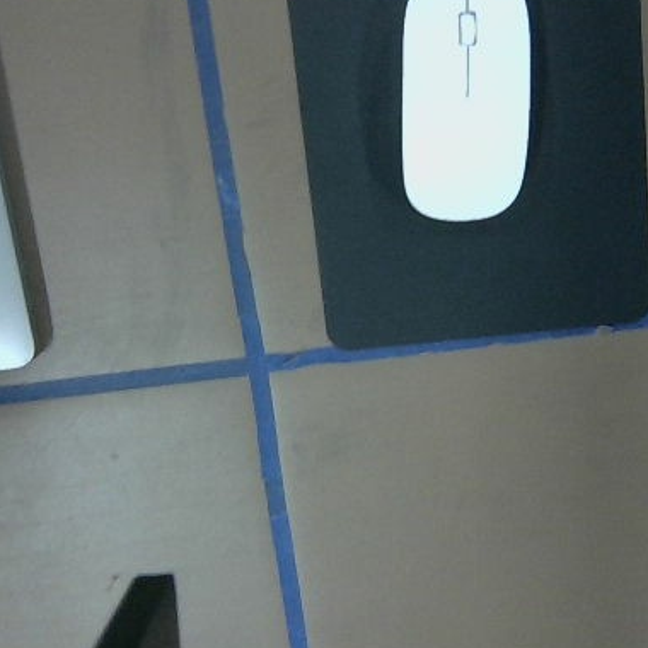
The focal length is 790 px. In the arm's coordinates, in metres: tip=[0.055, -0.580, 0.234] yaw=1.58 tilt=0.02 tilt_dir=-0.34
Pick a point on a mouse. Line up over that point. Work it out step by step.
Mouse: at (466, 45)
Spot straight below the gripper: (382, 353)
Error right in the image ~ 0.040 m
Error up in the image ~ 0.145 m
Image right, in the arm's axes = (cos(yaw), sin(yaw)) = (cos(1.58), sin(1.58)) = (-0.009, 1.000)
Image up, in the arm's axes = (-sin(yaw), cos(yaw)) = (-1.000, -0.009)
Move = error right * image right + error up * image up = 0.040 * (-0.009, 1.000) + 0.145 * (-1.000, -0.009) = (-0.145, 0.039) m
Target = tip + move = (0.055, -0.580) + (-0.145, 0.039) = (-0.090, -0.541) m
Length of the move = sqrt((-0.145)**2 + 0.039**2) = 0.150 m
Lined up already (within 0.02 m)? 0.150 >= 0.02, so no
